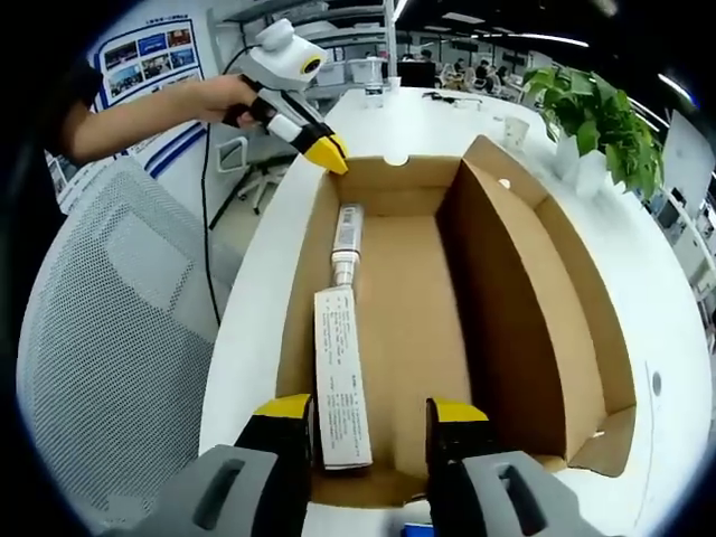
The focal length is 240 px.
**Work out how far the small white bottle at <347, 241> is from the camera's viewpoint. Use centimeters.**
It's about 23.8 cm away.

**Depth check: which is nearer the camera, the long white printed carton at <341, 376> or point <433, 392>?**
Looks like the long white printed carton at <341, 376>.

**Which of the two, point <548, 291> or the shoe box at <492, 337>, is further from the camera?**
I'd go with the shoe box at <492, 337>.

**Now find how far the long white printed carton at <341, 376> is from point <531, 385>. Use centimeters.**
12.0 cm or so.

**Is the camera closer to point <531, 385> than to point <454, 385>?**
yep

